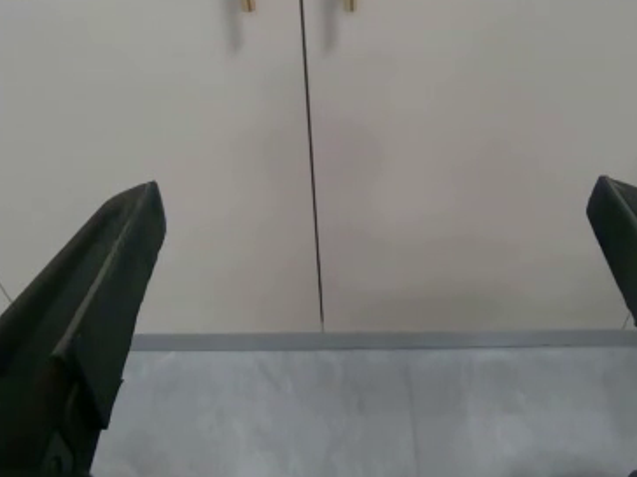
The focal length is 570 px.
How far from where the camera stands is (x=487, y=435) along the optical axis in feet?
2.51

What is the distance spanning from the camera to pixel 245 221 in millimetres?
626

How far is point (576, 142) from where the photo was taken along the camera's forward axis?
1.803 feet

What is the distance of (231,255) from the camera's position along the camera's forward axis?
0.66 meters

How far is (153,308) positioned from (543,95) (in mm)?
522

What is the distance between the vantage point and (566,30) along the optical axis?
1.546 ft

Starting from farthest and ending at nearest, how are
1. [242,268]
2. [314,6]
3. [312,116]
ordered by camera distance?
[242,268] → [312,116] → [314,6]

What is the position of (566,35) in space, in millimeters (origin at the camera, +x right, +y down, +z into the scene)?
(211, -173, 474)

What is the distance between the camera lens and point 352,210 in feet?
2.02

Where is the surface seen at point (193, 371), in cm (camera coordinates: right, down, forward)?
(-18.4, 19.6, 85.2)

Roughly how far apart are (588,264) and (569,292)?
53mm

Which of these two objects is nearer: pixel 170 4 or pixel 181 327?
pixel 170 4

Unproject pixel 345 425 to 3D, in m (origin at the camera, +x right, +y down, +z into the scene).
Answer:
(0.037, 0.255, 0.783)

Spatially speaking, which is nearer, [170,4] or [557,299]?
[170,4]

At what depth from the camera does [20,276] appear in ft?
2.32

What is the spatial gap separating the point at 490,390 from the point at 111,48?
2.144 ft

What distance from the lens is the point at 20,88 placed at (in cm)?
52.2

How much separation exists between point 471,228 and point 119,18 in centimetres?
40.8

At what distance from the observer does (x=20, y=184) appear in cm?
60.0

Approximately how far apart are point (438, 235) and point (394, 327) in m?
0.18

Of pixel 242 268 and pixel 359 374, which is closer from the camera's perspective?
pixel 242 268

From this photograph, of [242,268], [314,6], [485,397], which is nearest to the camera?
[314,6]

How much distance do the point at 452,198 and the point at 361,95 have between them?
0.16 meters
